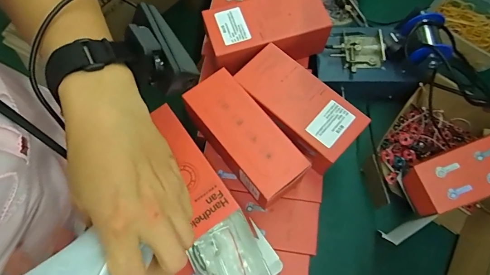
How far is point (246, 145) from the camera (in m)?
0.43
